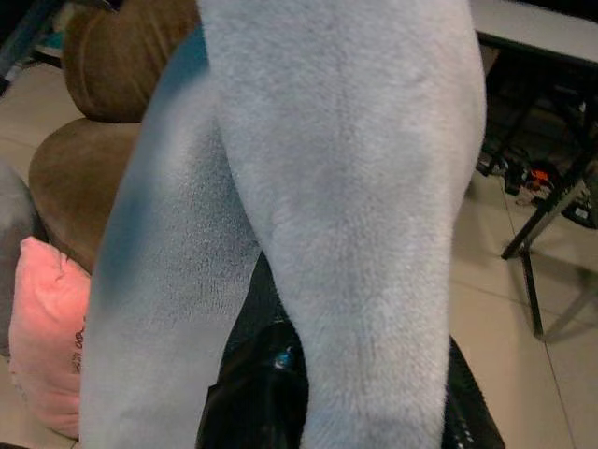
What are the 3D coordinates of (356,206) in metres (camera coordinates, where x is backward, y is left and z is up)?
(-0.060, -0.009, 0.002)

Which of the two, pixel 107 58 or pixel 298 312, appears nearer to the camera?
pixel 298 312

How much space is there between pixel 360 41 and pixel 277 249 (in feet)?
0.11

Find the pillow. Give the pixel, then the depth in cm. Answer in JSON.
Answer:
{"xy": [336, 186], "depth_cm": 6.1}

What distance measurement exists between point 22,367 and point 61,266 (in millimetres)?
188

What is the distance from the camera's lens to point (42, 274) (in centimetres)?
66.6

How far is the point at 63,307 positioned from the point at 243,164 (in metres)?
0.70

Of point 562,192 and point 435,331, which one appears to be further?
point 562,192

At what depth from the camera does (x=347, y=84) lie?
0.06 m

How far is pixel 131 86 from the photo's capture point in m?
0.94

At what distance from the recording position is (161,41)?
36.45 inches

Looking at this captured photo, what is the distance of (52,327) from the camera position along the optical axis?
0.63 m

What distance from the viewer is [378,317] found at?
2.20 inches

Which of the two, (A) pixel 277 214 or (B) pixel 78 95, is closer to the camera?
(A) pixel 277 214

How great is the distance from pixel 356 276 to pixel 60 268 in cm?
76.6

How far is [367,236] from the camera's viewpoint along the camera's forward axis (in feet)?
0.19

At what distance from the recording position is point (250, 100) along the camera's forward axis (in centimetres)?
6.6

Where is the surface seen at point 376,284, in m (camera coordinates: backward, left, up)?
(-0.056, -0.011, -0.009)
